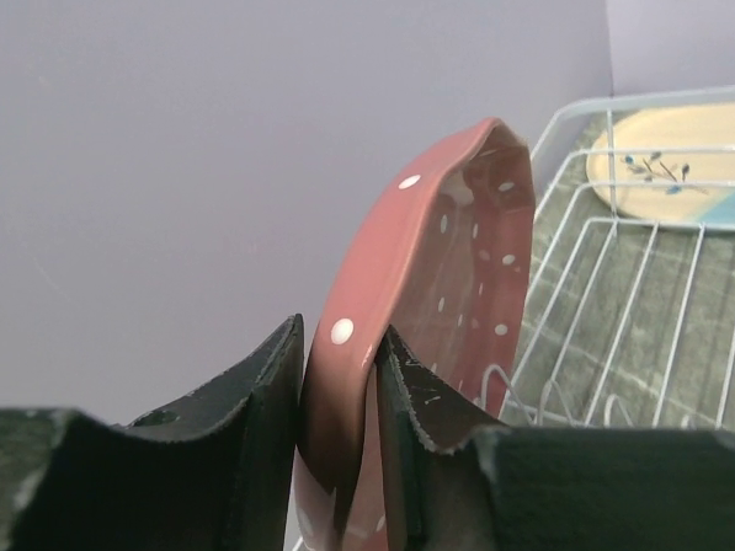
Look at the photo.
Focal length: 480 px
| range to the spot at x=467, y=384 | 23.3cm |
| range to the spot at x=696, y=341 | 31.9cm |
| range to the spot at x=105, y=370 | 21.5cm |
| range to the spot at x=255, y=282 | 26.5cm |
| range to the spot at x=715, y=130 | 44.5cm |
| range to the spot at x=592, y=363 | 33.5cm |
